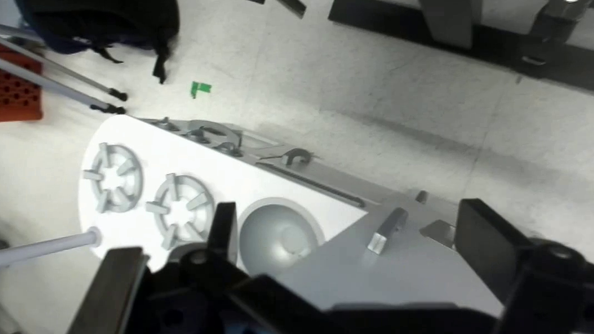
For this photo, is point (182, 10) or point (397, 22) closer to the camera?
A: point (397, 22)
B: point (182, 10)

A

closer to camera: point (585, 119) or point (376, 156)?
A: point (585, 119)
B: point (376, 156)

A

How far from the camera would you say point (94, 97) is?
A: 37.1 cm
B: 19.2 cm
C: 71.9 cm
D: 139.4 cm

D

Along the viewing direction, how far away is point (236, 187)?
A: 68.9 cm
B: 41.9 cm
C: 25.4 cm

A

